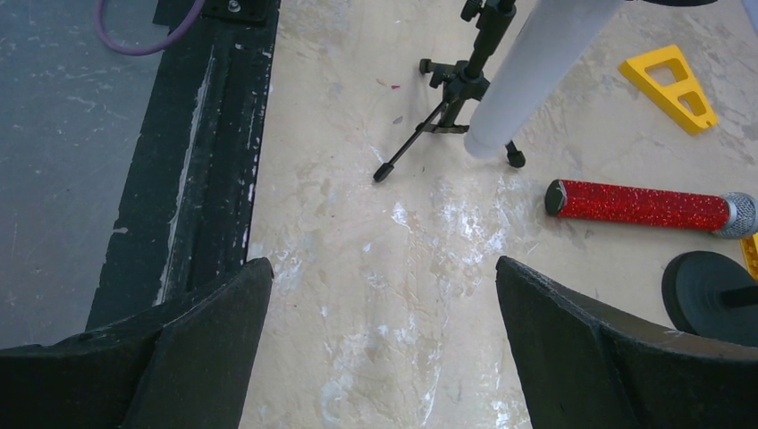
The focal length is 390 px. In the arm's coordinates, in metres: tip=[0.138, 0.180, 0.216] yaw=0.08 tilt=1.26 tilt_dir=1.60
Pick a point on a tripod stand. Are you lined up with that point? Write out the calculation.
Tripod stand: at (461, 79)
Spot straight below the gripper: (345, 352)
Offset right in the picture ≈ 0.084 m
Offset up in the picture ≈ 0.215 m
Picture right, in the arm's axes = (cos(yaw), sin(yaw)) = (cos(0.08), sin(0.08)) = (0.997, 0.080)
Picture up, in the arm's axes = (-sin(yaw), cos(yaw)) = (-0.080, 0.997)
Move = offset right × picture right + offset up × picture up = 0.084 × (0.997, 0.080) + 0.215 × (-0.080, 0.997) = (0.067, 0.221) m
New position = tip + move = (0.138, 0.180) + (0.067, 0.221) = (0.205, 0.401) m
Length of the move = √(0.067² + 0.221²) = 0.231 m
Lined up (within 0.02 m)? 0.231 ≥ 0.02, so no
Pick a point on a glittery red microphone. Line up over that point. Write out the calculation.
Glittery red microphone: at (722, 214)
Spot straight below the gripper: (345, 352)
Offset right in the picture ≈ 0.382 m
Offset up in the picture ≈ 0.134 m
Picture right, in the arm's axes = (cos(yaw), sin(yaw)) = (cos(0.08), sin(0.08)) = (0.997, 0.080)
Picture up, in the arm's axes = (-sin(yaw), cos(yaw)) = (-0.080, 0.997)
Move = offset right × picture right + offset up × picture up = 0.382 × (0.997, 0.080) + 0.134 × (-0.080, 0.997) = (0.370, 0.164) m
New position = tip + move = (0.138, 0.180) + (0.370, 0.164) = (0.508, 0.344) m
Length of the move = √(0.370² + 0.164²) = 0.405 m
Lined up before moving (within 0.02 m)? 0.405 ≥ 0.02, so no
